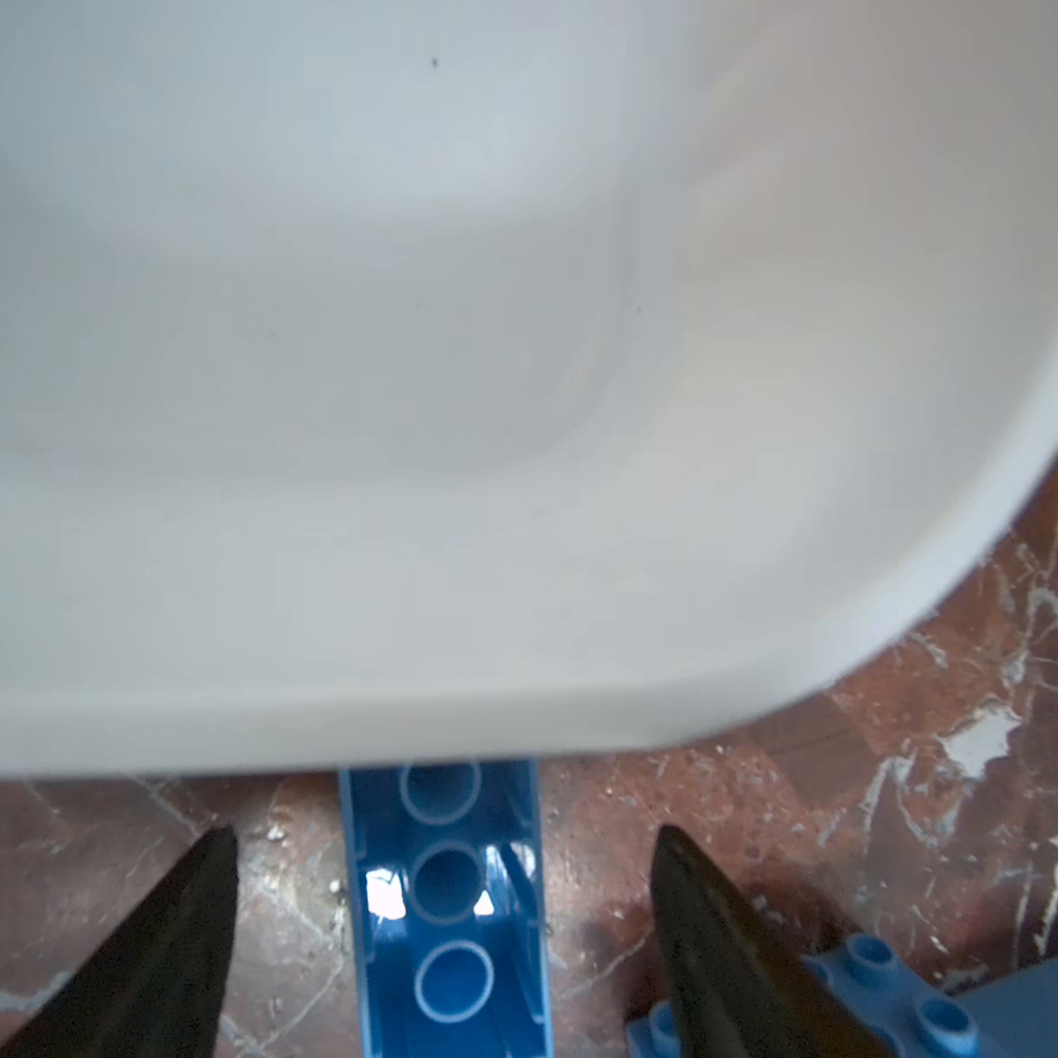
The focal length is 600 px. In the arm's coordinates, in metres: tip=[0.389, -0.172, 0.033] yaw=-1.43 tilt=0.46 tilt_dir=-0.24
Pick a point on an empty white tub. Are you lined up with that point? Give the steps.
Empty white tub: pixel (424, 725)
Going straight down, the gripper lands at: (435, 860)
Gap right in the picture ≈ -0.010 m
Gap up in the picture ≈ 0.039 m
Picture right, in the arm's axes = (cos(yaw), sin(yaw)) = (cos(-1.43), sin(-1.43)) = (0.140, -0.990)
Picture up, in the arm's axes = (-sin(yaw), cos(yaw)) = (0.990, 0.140)
Move = gap right · picture right + gap up · picture up = -0.010 · (0.140, -0.990) + 0.039 · (0.990, 0.140) = (0.037, 0.015) m
Target = tip + move = (0.389, -0.172) + (0.037, 0.015) = (0.426, -0.157) m
Distance to move = √(0.037² + 0.015²) = 0.040 m
Lined up (within 0.02 m)? 0.040 ≥ 0.02, so no
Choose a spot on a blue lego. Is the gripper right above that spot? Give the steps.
Blue lego: pixel (448, 918)
Going straight down, the gripper lands at: (435, 860)
Gap right in the picture ≈ 0.002 m
Gap up in the picture ≈ -0.009 m
Picture right, in the arm's axes = (cos(yaw), sin(yaw)) = (cos(-1.43), sin(-1.43)) = (0.140, -0.990)
Picture up, in the arm's axes = (-sin(yaw), cos(yaw)) = (0.990, 0.140)
Move = gap right · picture right + gap up · picture up = 0.002 · (0.140, -0.990) + (-0.009) · (0.990, 0.140) = (-0.009, -0.003) m
Target = tip + move = (0.389, -0.172) + (-0.009, -0.003) = (0.380, -0.175) m
Distance to move = √((-0.009)² + (-0.003)²) = 0.009 m
Lined up (within 0.02 m)? 0.009 < 0.02, so yes
